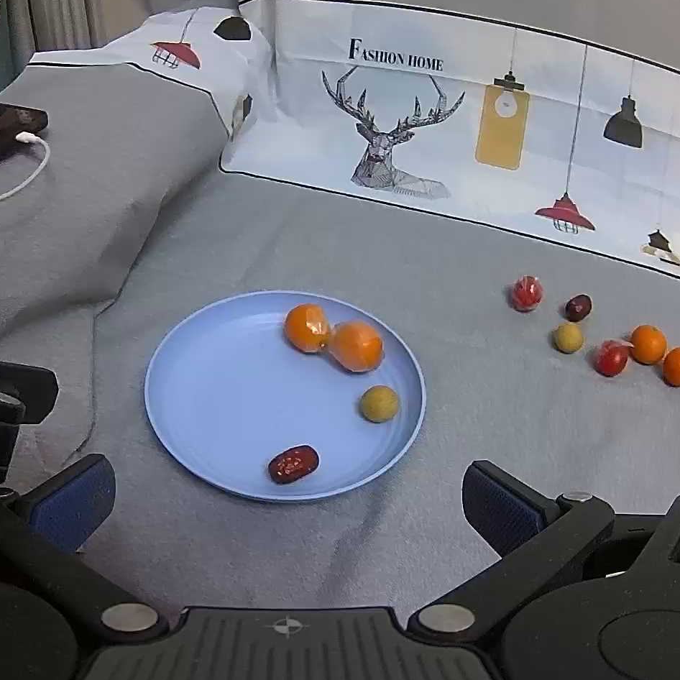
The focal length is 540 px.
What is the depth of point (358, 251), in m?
0.546
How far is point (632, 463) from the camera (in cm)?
34.7
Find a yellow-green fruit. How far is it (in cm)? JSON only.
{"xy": [379, 403], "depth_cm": 37.6}
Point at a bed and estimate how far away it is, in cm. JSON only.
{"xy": [438, 441], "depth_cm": 37.3}
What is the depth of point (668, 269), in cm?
52.8
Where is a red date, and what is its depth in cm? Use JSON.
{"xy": [293, 464], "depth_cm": 33.5}
